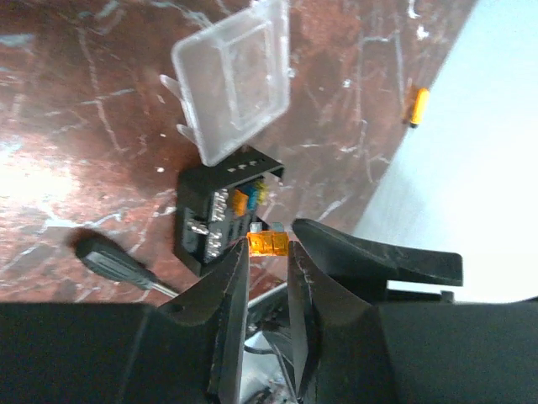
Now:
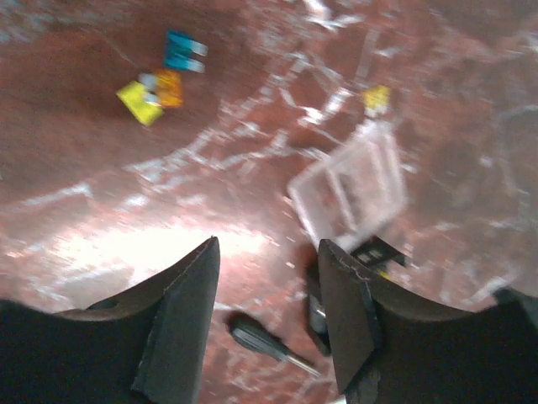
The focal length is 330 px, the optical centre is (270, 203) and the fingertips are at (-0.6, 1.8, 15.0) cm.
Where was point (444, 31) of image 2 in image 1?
out of view
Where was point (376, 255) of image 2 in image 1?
[254, 164]
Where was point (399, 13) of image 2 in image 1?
out of view
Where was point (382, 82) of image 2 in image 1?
out of view
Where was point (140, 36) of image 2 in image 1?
out of view
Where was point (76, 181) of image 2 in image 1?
out of view
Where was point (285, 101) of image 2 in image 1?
out of view
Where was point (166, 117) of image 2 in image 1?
out of view
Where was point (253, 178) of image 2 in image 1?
[116, 29]
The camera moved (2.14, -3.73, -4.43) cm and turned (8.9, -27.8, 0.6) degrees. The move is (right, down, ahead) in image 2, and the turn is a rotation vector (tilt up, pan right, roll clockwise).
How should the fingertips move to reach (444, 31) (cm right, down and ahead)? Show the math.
In image 1: out of view, so can't triangulate
Depth by eye ≈ 24.9 cm
Right of the camera ≈ 13.3 cm
Down from the camera ≈ -13.1 cm
From the fingertips = (right, down, depth) - fingertips = (13.3, -13.1, 24.9) - (-0.6, 1.8, 15.0) = (13.9, -14.9, 9.9) cm
If I closed now, would that point be between the fingertips? no
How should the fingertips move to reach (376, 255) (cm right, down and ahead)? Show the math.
In image 1: (254, 164)
Lens distortion: small
Without the rotation = (254, 164) rotated by (-8.9, 27.8, -0.6) degrees = (424, 214)
Parallax in x = 424 - 376 = 48 px
Pixels from centre = 424 - 270 = 154 px
Depth = (focal length · move right - pixels from centre · move ahead) / parallax = (330 · 2.14 - 154 · (-4.43)) / 48 = (706.2 - (-682.22)) / 48 = 1388.42 / 48 = 28.9 cm
Right of the camera = (x - centre x) · depth / focal length = (376 - 270) · 28.9 / 330 = 9.3 cm
Down from the camera = (y - centre y) · depth / focal length = (255 - 203) · 28.9 / 330 = 4.6 cm
From the fingertips = (right, down, depth) - fingertips = (9.3, 4.6, 28.9) - (-0.6, 1.8, 15.0) = (9.9, 2.8, 13.9) cm
If I closed now, would that point be between the fingertips? no
